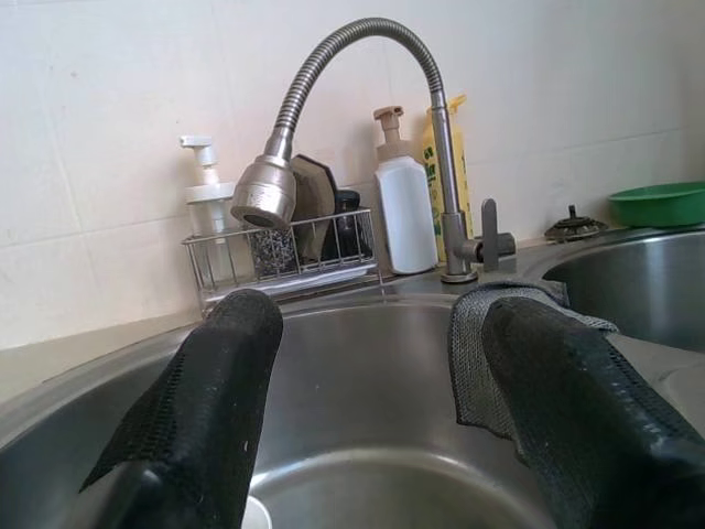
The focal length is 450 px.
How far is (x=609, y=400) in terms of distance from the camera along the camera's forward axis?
0.063 meters

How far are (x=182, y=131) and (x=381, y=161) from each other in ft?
0.750

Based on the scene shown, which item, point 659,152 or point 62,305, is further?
point 659,152

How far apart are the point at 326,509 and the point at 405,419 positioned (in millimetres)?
110

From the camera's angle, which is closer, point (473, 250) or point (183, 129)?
point (473, 250)

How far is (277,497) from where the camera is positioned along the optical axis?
1.367ft

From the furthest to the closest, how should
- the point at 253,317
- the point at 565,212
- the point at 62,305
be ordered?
1. the point at 565,212
2. the point at 62,305
3. the point at 253,317

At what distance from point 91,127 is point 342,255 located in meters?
0.304

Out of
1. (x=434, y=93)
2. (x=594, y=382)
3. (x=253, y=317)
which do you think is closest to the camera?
(x=594, y=382)

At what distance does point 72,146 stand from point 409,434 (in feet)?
1.534

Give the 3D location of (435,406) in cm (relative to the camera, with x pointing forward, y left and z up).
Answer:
(42.9, -7.7, -13.6)

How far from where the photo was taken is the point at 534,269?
0.477 metres

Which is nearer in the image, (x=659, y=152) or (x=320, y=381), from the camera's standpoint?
(x=320, y=381)

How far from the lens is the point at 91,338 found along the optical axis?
0.474 metres

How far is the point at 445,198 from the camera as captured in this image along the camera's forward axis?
46.7 centimetres

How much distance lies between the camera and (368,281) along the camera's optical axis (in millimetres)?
507

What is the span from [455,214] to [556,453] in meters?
0.405

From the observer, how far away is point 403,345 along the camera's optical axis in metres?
0.440

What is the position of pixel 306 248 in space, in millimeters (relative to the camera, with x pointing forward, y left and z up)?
(494, 53, 17)

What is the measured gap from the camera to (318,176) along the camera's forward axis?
1.506 feet

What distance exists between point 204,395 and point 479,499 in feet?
1.306

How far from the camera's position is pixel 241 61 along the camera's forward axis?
0.510 metres

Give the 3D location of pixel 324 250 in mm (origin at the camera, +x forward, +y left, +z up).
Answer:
(495, 34, 15)
